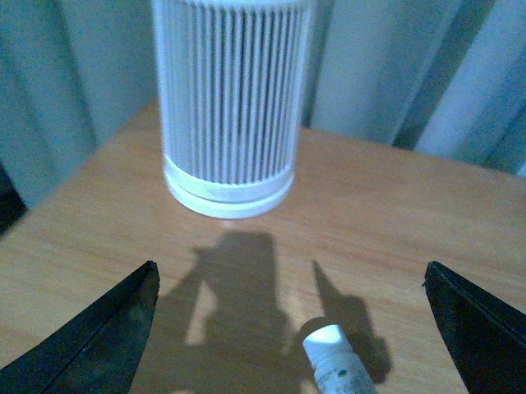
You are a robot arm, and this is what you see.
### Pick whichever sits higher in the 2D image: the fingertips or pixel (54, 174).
pixel (54, 174)

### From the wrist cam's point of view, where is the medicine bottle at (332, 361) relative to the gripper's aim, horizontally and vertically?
29 millimeters to the right and 92 millimeters down

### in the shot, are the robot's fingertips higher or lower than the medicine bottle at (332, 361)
higher

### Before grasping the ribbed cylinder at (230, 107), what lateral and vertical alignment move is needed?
30 millimeters to the left and 15 millimeters up

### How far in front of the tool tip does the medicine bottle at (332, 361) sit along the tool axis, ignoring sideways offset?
32 millimeters

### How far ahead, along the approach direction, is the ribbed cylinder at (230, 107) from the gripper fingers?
143 millimeters

